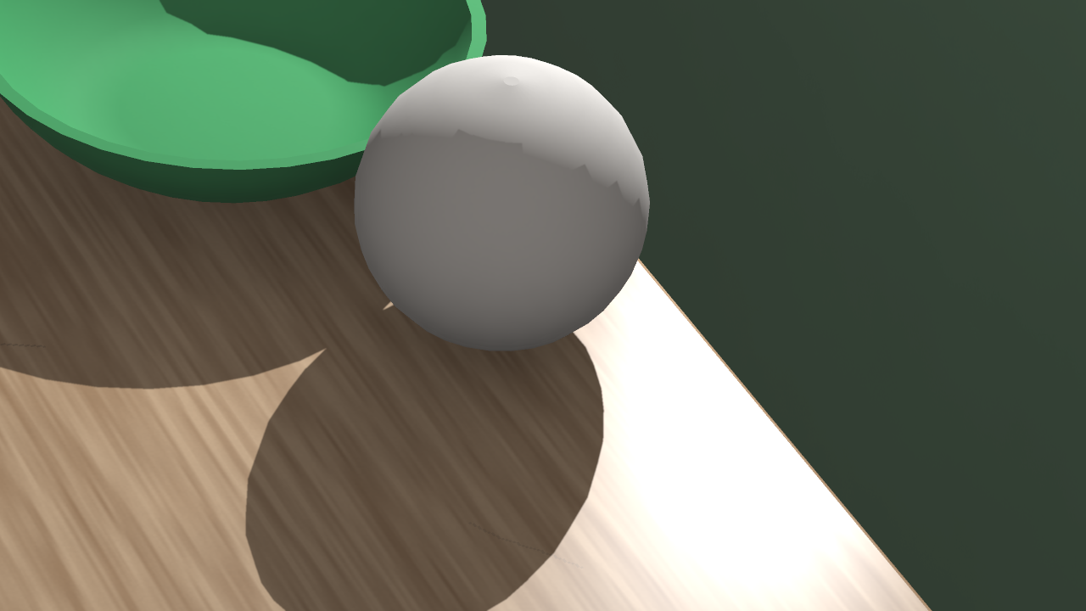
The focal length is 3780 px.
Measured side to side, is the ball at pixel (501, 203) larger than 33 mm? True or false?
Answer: true
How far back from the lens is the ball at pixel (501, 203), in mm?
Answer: 698 mm
